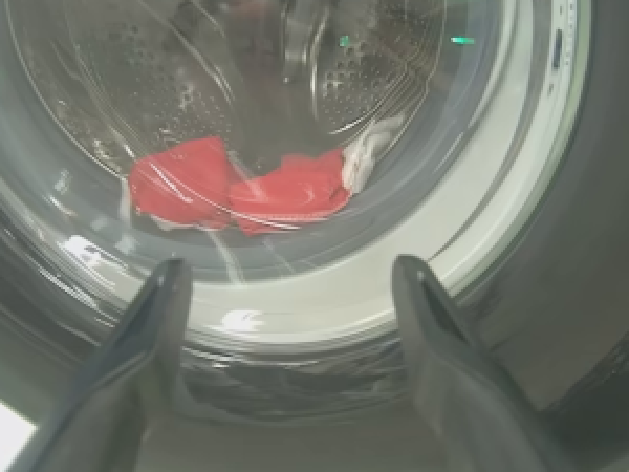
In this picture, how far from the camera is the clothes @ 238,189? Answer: 38.3 centimeters
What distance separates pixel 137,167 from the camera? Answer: 37.0 centimeters
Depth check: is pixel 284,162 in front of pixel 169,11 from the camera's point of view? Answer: nope
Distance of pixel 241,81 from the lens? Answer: 35.4 centimeters
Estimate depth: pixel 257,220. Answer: 38.3 centimeters
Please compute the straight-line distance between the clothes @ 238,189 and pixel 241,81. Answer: 7.8 centimeters
